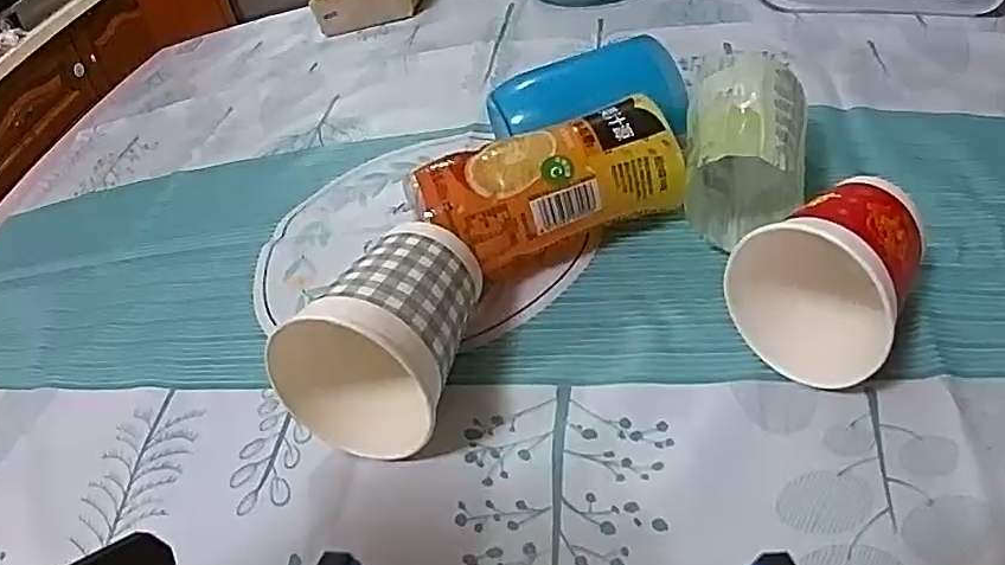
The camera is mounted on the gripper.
Q: More than 10 centimeters wide: is that true of the checked paper cup? Write 1 for yes and 0 for no.
A: 0
Q: Estimate the orange juice bottle's real width, not how big it looks in the image.
A: About 5.4 centimeters.
Q: what length is the checked paper cup
A: Around 9.9 centimeters, longest side.
Q: Quick check: how far is the checked paper cup located at 358,364 from the orange juice bottle located at 529,192?
A: Somewhere around 11.0 centimeters.
Q: closest to cam between the orange juice bottle and the checked paper cup?
A: I'd say the checked paper cup.
